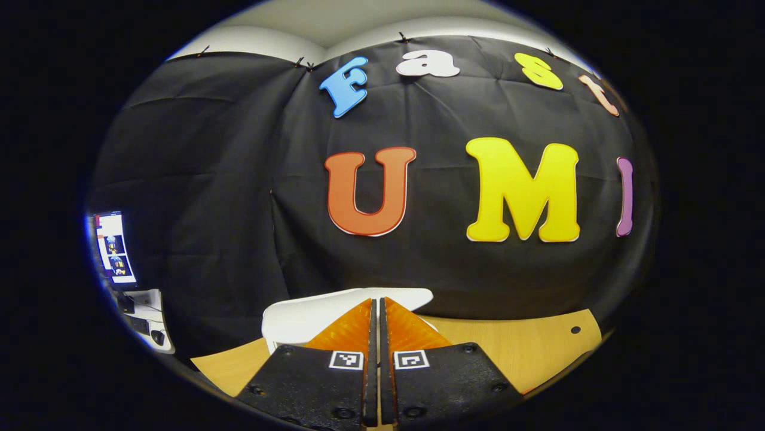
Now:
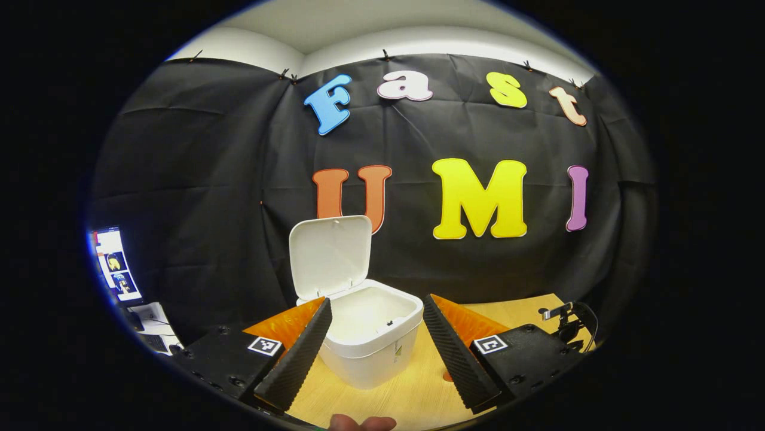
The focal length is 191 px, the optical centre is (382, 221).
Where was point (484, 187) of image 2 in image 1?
[532, 175]
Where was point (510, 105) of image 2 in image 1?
[547, 85]
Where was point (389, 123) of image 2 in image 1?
[412, 100]
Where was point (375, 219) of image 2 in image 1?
[394, 212]
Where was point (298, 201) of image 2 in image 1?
[309, 190]
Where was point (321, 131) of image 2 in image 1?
[336, 114]
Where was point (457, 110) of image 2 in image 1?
[490, 87]
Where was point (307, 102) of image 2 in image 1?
[322, 86]
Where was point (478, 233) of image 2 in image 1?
[523, 235]
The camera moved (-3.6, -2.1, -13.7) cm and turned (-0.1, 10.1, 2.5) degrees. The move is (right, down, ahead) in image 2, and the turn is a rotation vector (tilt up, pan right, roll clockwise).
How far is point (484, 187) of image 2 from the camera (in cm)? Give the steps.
In image 1: (532, 175)
Lens distortion: too large to triangulate
Depth by eye ≈ 56.7 cm
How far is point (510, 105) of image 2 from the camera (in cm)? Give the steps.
In image 1: (547, 85)
Lens distortion: too large to triangulate
Depth by eye ≈ 49.8 cm
